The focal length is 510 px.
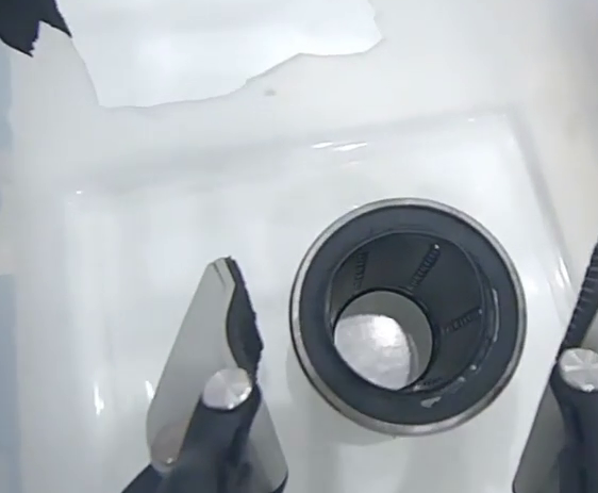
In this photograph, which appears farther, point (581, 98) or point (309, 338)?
point (581, 98)

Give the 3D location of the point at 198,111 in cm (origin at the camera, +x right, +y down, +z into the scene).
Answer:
(-3.2, -4.2, 17.2)

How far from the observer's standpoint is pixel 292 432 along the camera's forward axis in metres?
0.170

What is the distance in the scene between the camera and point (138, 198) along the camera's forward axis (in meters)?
0.195

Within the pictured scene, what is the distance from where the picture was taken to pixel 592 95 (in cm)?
14.5

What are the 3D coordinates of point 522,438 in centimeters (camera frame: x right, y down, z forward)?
(7.4, 6.7, 16.1)

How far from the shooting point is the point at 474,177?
7.38 inches

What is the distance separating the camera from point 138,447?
17.4 centimetres

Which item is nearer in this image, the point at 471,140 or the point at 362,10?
the point at 362,10

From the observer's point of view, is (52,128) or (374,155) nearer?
(52,128)

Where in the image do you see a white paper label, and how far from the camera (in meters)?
(220, 26), 0.136 meters

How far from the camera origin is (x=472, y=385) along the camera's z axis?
100mm

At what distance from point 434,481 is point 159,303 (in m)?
0.109

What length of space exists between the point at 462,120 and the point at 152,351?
138 millimetres

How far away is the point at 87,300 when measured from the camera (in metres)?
0.188

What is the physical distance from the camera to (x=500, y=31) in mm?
151

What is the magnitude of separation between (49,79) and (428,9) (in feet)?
0.332

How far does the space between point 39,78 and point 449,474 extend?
6.48 inches
